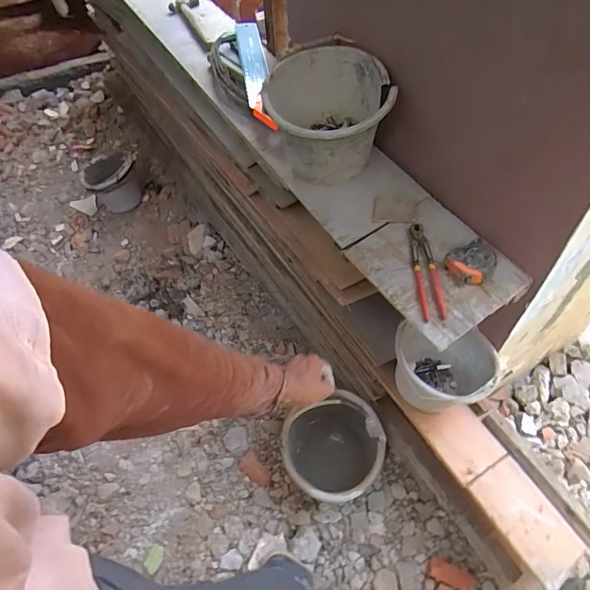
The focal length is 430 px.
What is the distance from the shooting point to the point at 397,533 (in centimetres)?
124.8

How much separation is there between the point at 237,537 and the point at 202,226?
4.150 ft

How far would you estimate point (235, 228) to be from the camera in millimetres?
1846

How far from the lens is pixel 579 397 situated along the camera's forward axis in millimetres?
1486

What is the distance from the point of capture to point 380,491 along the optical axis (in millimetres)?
1303

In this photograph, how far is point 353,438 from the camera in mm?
1295

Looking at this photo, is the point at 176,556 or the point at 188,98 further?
the point at 188,98

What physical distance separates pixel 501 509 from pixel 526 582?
202 mm

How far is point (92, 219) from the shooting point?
212.9cm

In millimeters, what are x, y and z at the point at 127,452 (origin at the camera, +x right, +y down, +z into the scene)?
(-550, 517, 1422)

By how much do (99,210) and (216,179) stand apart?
69.8cm

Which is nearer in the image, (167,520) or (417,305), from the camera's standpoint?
(417,305)

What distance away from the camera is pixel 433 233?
98.1 cm

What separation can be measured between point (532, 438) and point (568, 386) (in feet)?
0.901

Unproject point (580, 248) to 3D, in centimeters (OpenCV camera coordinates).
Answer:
(55.2, -9.0, 83.7)

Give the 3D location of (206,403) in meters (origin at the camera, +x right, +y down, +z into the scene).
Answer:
(-0.089, 0.110, 0.437)

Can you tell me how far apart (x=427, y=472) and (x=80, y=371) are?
112.7 cm

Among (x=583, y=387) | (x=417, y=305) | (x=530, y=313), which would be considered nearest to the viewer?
(x=417, y=305)

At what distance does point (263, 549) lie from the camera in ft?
4.039

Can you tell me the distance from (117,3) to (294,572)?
2.395m

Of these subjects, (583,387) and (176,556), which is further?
(583,387)

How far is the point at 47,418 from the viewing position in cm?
20.1

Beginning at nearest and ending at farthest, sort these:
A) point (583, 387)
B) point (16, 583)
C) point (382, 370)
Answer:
point (16, 583) → point (382, 370) → point (583, 387)
